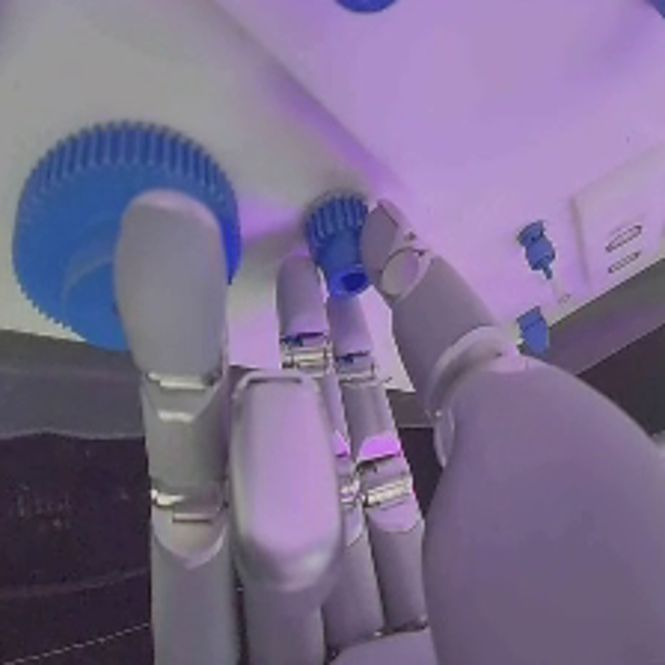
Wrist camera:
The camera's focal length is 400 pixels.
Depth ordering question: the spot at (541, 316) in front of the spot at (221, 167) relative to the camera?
no
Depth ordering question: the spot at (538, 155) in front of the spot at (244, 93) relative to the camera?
no
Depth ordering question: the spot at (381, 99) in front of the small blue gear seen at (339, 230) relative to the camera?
yes
